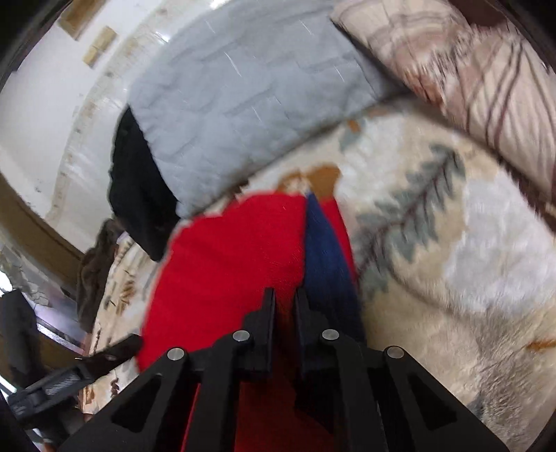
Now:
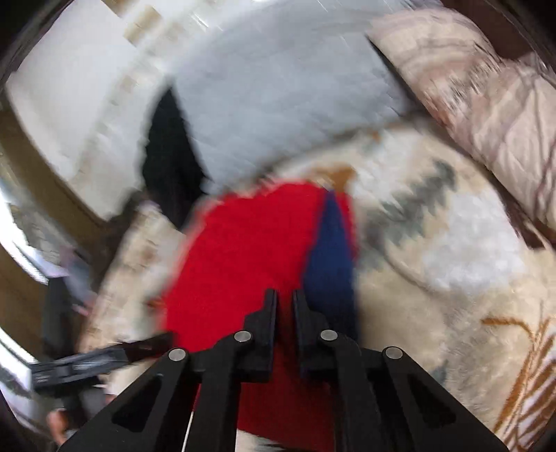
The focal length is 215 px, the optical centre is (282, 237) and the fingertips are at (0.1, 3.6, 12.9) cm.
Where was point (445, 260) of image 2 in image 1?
[472, 271]
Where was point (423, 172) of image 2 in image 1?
[418, 159]
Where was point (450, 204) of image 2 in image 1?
[460, 195]
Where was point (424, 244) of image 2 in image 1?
[440, 252]
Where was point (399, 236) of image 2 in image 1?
[405, 244]
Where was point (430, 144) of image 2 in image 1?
[420, 126]
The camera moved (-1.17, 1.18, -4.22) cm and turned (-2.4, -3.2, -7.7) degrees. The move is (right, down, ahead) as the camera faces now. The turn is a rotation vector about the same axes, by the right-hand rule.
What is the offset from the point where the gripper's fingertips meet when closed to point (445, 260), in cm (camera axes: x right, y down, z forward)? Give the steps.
In image 1: (472, 271)
Lens distortion: too large to triangulate
Estimated depth ≈ 11.8 cm
Right of the camera ≈ 11.5 cm
Down from the camera ≈ 1.6 cm
From the fingertips = (right, down, depth) - fingertips = (11.5, 1.6, 11.8) - (0.1, 3.6, 12.9) = (11.4, -2.0, -1.1) cm
Between the fingers? no
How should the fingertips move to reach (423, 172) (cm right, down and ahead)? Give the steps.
In image 1: (418, 159)
Lens distortion: large, but it mostly cancels out here
Corrected for the turn = (418, 159) rotated by (2.4, 3.2, 7.7) degrees = (448, 166)
Disparity in x = 448 - 423 = 25 px
Pixels from centre = 448 - 282 = 166 px
Depth = (focal length * move right - pixels from centre * move ahead) / disparity = (215 * (-1.17) - 166 * (-4.22)) / 25 = (-251.55 - (-700.52)) / 25 = 448.97 / 25 = 18.0 cm
Right of the camera ≈ 14.7 cm
Down from the camera ≈ -6.8 cm
From the fingertips = (right, down, depth) - fingertips = (14.7, -6.8, 18.0) - (0.1, 3.6, 12.9) = (14.6, -10.4, 5.1) cm
Between the fingers? no
